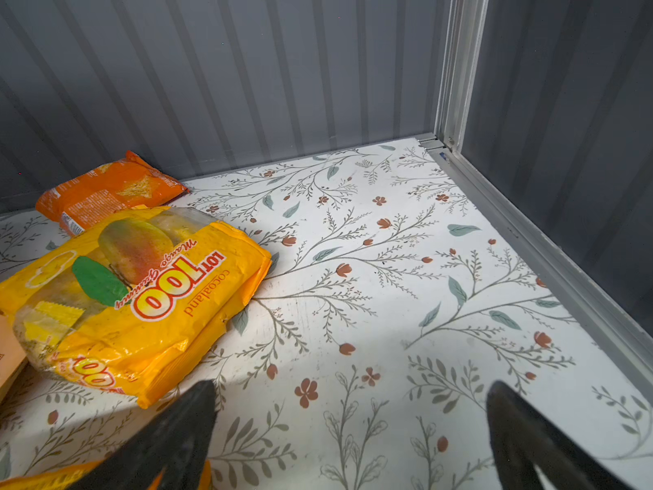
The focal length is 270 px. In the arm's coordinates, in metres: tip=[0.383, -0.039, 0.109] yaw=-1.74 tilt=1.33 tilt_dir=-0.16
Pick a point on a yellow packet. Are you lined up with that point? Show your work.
Yellow packet: at (118, 310)
Going straight down, the gripper lands at: (359, 469)
Offset right in the image ≈ -0.155 m
Offset up in the image ≈ 0.073 m
Image right, in the arm's axes = (cos(yaw), sin(yaw)) = (cos(-1.74), sin(-1.74)) = (-0.168, -0.986)
Image up, in the arm's axes = (-sin(yaw), cos(yaw)) = (0.986, -0.168)
Move = offset right × image right + offset up × image up = -0.155 × (-0.168, -0.986) + 0.073 × (0.986, -0.168) = (0.098, 0.141) m
Goal = tip + move = (0.383, -0.039) + (0.098, 0.141) = (0.481, 0.102) m
Distance to move = √(0.098² + 0.141²) = 0.172 m
Lined up (within 0.02 m)? 0.172 ≥ 0.02, so no
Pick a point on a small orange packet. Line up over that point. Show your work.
Small orange packet: at (124, 184)
Going straight down, the gripper lands at: (359, 469)
Offset right in the image ≈ -0.286 m
Offset up in the image ≈ 0.271 m
Image right, in the arm's axes = (cos(yaw), sin(yaw)) = (cos(-1.74), sin(-1.74)) = (-0.168, -0.986)
Image up, in the arm's axes = (-sin(yaw), cos(yaw)) = (0.986, -0.168)
Move = offset right × image right + offset up × image up = -0.286 × (-0.168, -0.986) + 0.271 × (0.986, -0.168) = (0.315, 0.236) m
Goal = tip + move = (0.383, -0.039) + (0.315, 0.236) = (0.698, 0.197) m
Distance to move = √(0.315² + 0.236²) = 0.394 m
Lined up to begin with (within 0.02 m)? 0.394 ≥ 0.02, so no
